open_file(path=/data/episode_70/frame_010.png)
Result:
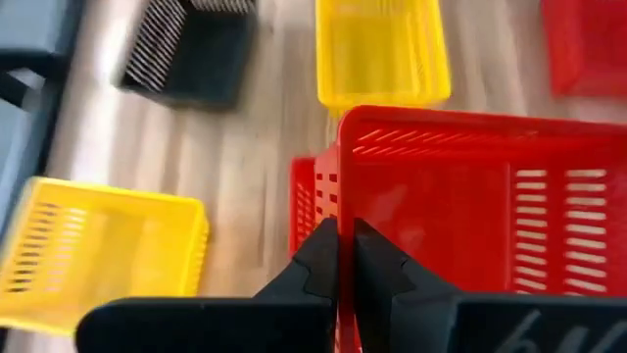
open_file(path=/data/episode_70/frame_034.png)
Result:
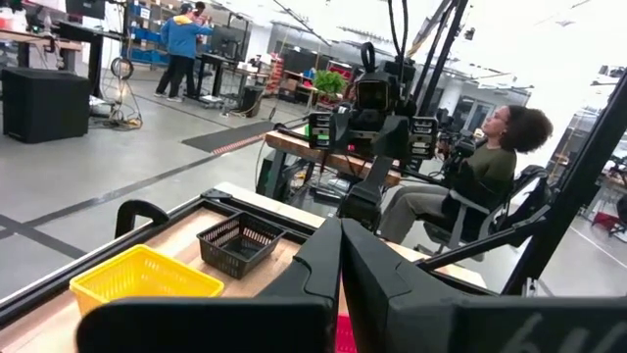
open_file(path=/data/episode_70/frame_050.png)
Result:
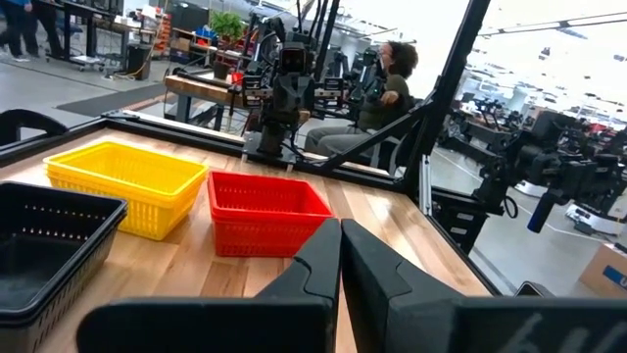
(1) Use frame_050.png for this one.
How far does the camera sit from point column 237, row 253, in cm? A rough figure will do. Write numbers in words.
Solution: Forty centimetres.
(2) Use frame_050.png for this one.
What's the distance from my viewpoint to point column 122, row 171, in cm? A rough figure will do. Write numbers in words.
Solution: Forty-seven centimetres.
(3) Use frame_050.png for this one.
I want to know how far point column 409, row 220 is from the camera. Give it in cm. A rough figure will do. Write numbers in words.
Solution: Sixty-seven centimetres.
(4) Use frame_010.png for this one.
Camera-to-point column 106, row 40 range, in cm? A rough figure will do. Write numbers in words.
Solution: Thirty-six centimetres.
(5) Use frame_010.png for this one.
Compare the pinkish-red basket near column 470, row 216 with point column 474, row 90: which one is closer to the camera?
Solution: The pinkish-red basket near column 470, row 216.
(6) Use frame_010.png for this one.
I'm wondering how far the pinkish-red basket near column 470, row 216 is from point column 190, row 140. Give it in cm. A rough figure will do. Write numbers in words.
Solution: Twenty-seven centimetres.
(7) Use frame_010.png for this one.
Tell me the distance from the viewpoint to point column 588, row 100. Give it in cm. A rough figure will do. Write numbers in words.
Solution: Thirty centimetres.
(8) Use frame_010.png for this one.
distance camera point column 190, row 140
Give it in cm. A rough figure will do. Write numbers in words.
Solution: Thirty-three centimetres.
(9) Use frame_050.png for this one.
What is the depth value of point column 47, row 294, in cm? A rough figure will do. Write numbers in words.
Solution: Twenty-two centimetres.
